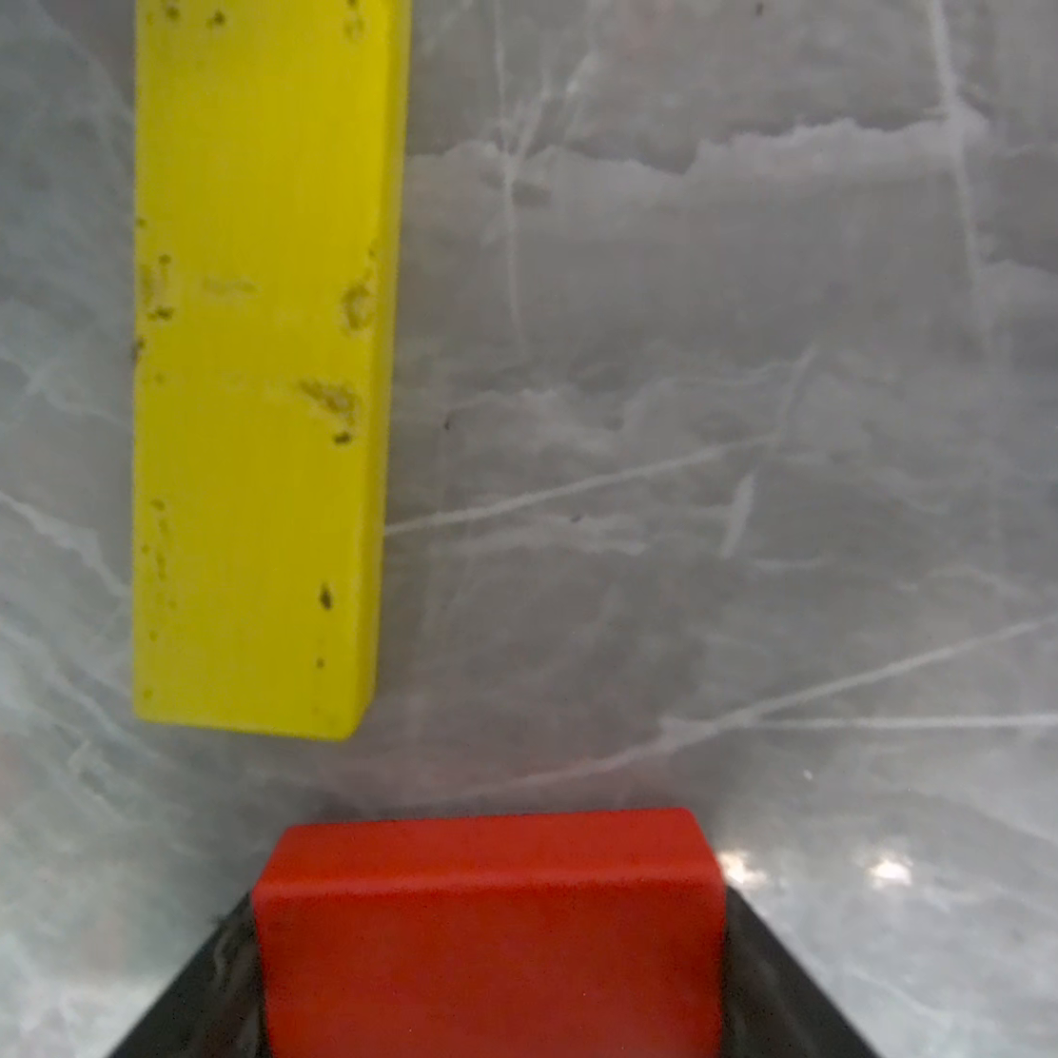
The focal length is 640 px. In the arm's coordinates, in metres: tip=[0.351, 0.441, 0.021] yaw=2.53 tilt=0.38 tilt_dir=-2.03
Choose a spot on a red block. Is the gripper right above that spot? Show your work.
Red block: at (487, 949)
Going straight down, the gripper lands at: (469, 925)
Gap right in the image ≈ 0.003 m
Gap up in the image ≈ 0.007 m (measured parallel to the ground, though from here the point appears below the landing spot)
Image right, in the arm's axes = (cos(yaw), sin(yaw)) = (cos(2.53), sin(2.53)) = (-0.819, 0.574)
Image up, in the arm's axes = (-sin(yaw), cos(yaw)) = (-0.574, -0.819)
Move = gap right × image right + gap up × image up = 0.003 × (-0.819, 0.574) + 0.007 × (-0.574, -0.819) = (-0.006, -0.004) m
New position = tip + move = (0.351, 0.441) + (-0.006, -0.004) = (0.345, 0.437) m
Length of the move = √((-0.006)² + (-0.004)²) = 0.007 m
Lined up (within 0.02 m)? 0.007 < 0.02, so yes
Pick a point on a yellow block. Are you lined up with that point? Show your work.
Yellow block: at (271, 85)
Going straight down, the gripper lands at: (469, 925)
Gap right in the image ≈ -0.022 m
Gap up in the image ≈ 0.103 m
Image right, in the arm's axes = (cos(yaw), sin(yaw)) = (cos(2.53), sin(2.53)) = (-0.819, 0.574)
Image up, in the arm's axes = (-sin(yaw), cos(yaw)) = (-0.574, -0.819)
Move = gap right × image right + gap up × image up = -0.022 × (-0.819, 0.574) + 0.103 × (-0.574, -0.819) = (-0.041, -0.097) m
New position = tip + move = (0.351, 0.441) + (-0.041, -0.097) = (0.310, 0.344) m
Length of the move = √((-0.041)² + (-0.097)²) = 0.105 m
Lined up (within 0.02 m)? 0.105 ≥ 0.02, so no
